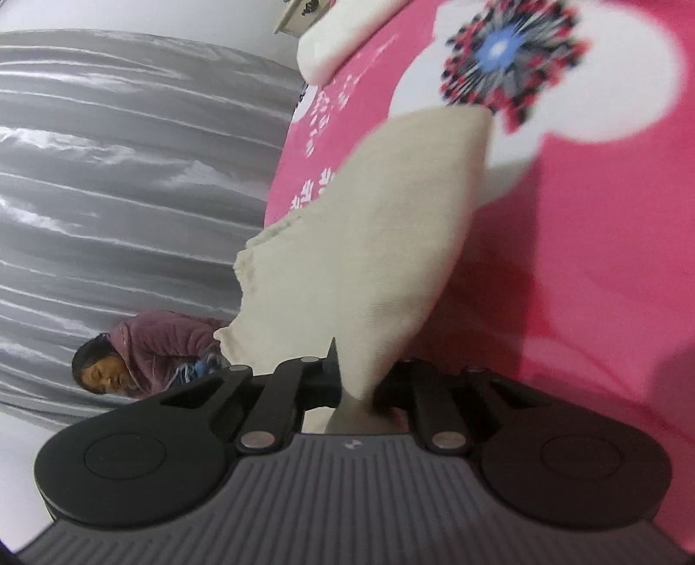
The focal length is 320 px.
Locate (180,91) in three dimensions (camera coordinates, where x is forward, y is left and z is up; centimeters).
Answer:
(111.7, 77.6, 90.0)

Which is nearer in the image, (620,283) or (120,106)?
(620,283)

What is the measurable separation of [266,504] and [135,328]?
109.1 cm

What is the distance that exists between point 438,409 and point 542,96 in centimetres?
19.3

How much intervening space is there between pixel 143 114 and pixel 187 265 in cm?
73.4

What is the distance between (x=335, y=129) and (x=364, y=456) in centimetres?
42.8

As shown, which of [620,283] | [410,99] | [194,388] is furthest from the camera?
[410,99]

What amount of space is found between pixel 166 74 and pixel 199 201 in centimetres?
68.7

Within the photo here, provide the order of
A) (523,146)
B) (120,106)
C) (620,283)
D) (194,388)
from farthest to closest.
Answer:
(120,106) → (523,146) → (620,283) → (194,388)

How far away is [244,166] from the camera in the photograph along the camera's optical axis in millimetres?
1283

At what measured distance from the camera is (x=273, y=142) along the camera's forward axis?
1307 mm

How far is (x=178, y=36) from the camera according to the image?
1065 millimetres

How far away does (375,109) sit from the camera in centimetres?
32.3

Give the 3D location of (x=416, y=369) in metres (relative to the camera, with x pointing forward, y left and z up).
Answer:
(0.094, -0.019, -0.024)

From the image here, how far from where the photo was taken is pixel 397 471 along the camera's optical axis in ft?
0.165

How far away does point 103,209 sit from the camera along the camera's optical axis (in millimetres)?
1045

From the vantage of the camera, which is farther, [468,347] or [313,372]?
[468,347]

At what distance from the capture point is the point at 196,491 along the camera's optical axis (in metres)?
0.043

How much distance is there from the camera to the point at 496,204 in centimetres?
17.9

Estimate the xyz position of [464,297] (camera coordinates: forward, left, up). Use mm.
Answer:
(189, -68, -5)

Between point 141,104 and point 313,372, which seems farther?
point 141,104

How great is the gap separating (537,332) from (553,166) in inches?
3.63

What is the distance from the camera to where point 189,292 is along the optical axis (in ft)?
4.156
